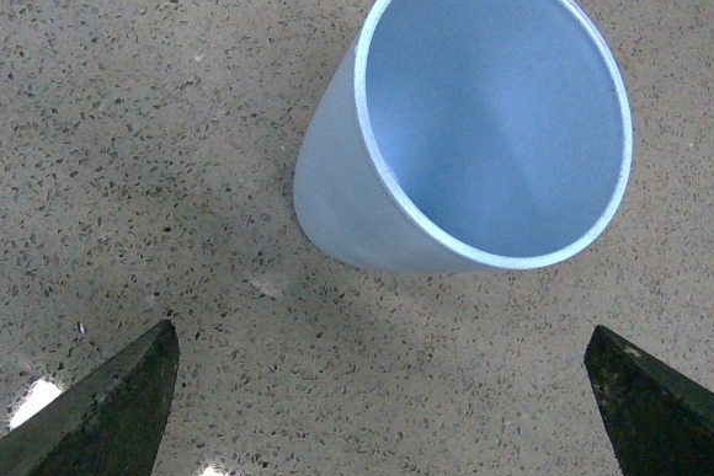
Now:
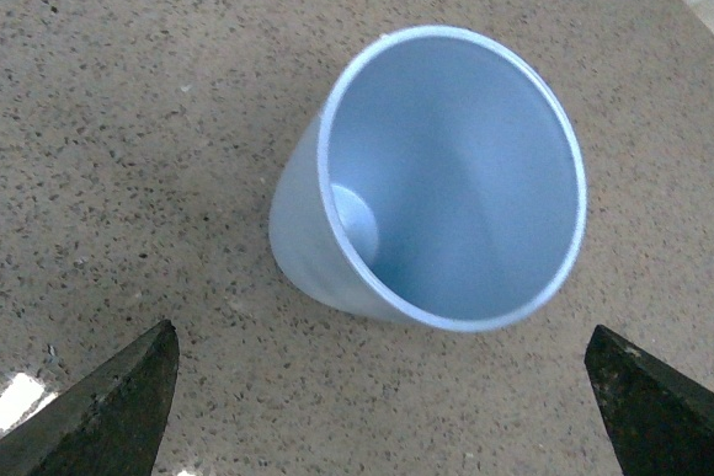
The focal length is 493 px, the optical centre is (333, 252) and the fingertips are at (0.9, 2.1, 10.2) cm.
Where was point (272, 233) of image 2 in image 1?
[298, 197]
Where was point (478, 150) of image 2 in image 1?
[509, 94]
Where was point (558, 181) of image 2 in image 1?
[600, 116]
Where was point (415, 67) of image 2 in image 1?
[443, 0]
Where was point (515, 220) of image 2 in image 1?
[553, 164]
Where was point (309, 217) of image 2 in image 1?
[346, 157]
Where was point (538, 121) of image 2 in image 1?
[575, 53]
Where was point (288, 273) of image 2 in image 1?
[318, 237]
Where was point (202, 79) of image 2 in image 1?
[215, 47]
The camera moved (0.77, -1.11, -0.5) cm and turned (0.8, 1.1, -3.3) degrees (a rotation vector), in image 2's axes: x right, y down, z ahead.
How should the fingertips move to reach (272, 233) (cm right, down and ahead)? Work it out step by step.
Match in image 1: (298, 197)
Lens distortion: small
Corrected for the turn = (298, 197) rotated by (-0.8, -1.1, 3.3) degrees = (292, 202)
Disparity in y = 202 − 233 = -31 px
Pixels from centre = 202 − 252 = -50 px
Depth = (focal length × move down − pixels from centre × move ahead) ÷ disparity = (493 × (-1.11) − (-50) × (-0.5)) ÷ (-31) = (-547.23 − 25) ÷ (-31) = -572.23 ÷ (-31) = 18.5 cm
Right of the camera = (x − centre x) × depth ÷ focal length = (272 − 333) × 18.5 ÷ 493 = -2.3 cm
Down from the camera = (y − centre y) × depth ÷ focal length = (233 − 252) × 18.5 ÷ 493 = -0.7 cm
From the fingertips = (right, down, depth) − fingertips = (-2.3, -0.7, 18.5) − (0.9, 2.1, 10.2) = (-3.2, -2.8, 8.3) cm
If I closed now, would that point be between the fingertips? no
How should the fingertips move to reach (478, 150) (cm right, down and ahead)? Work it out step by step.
Match in image 1: (509, 94)
Lens distortion: small
Corrected for the turn = (509, 94) rotated by (-0.8, -1.1, 3.3) degrees = (506, 113)
Disparity in y = 113 − 150 = -37 px
Pixels from centre = 113 − 252 = -139 px
Depth = (focal length × move down − pixels from centre × move ahead) ÷ disparity = (493 × (-1.11) − (-139) × (-0.5)) ÷ (-37) = (-547.23 − 69.5) ÷ (-37) = -616.73 ÷ (-37) = 16.7 cm
Right of the camera = (x − centre x) × depth ÷ focal length = (478 − 333) × 16.7 ÷ 493 = 4.9 cm
Down from the camera = (y − centre y) × depth ÷ focal length = (150 − 252) × 16.7 ÷ 493 = -3.5 cm
From the fingertips = (right, down, depth) − fingertips = (4.9, -3.5, 16.7) − (0.9, 2.1, 10.2) = (4.0, -5.6, 6.5) cm
If I closed now, would that point be between the fingertips? no
